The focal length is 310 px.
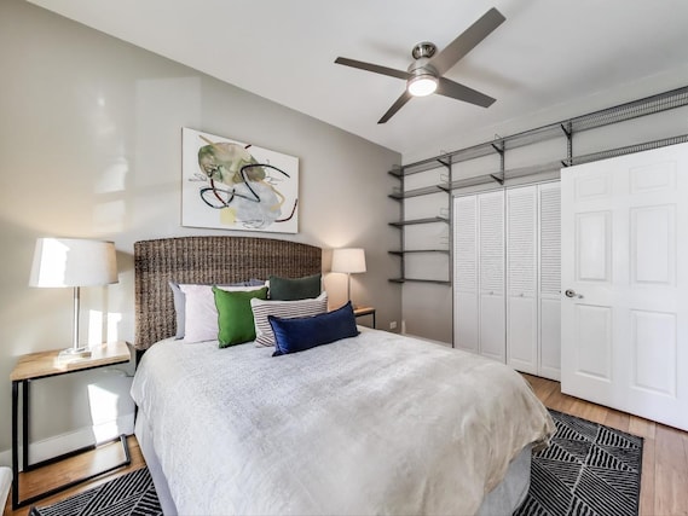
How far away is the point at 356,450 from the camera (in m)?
0.96

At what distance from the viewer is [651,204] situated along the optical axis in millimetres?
2299

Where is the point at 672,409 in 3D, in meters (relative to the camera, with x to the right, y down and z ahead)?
(2.40, 1.10, 2.21)

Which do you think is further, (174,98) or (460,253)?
(460,253)

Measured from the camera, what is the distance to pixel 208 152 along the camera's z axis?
2.62 meters

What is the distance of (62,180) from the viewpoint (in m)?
2.03

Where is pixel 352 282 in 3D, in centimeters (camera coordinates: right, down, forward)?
(11, 30, 386)

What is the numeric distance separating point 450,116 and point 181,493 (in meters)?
3.71

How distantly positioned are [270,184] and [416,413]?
2.45 meters

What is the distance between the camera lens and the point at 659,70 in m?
2.49

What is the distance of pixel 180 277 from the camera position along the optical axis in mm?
2450

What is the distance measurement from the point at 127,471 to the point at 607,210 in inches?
154

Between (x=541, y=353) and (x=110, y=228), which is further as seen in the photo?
(x=541, y=353)

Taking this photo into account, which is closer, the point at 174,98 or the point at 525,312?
the point at 174,98

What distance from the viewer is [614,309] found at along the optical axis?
97.3 inches

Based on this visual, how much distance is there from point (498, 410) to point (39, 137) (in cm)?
302

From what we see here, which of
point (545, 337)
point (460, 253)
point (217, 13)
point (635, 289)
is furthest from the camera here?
point (460, 253)

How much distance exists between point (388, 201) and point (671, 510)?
362 cm

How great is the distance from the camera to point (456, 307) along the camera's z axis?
379cm

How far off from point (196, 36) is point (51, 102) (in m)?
1.03

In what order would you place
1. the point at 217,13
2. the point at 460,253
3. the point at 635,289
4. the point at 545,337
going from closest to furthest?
the point at 217,13 → the point at 635,289 → the point at 545,337 → the point at 460,253

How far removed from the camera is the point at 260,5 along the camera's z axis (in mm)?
1918

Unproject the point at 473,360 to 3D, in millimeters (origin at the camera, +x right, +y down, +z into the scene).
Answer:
(730, 578, 1719)
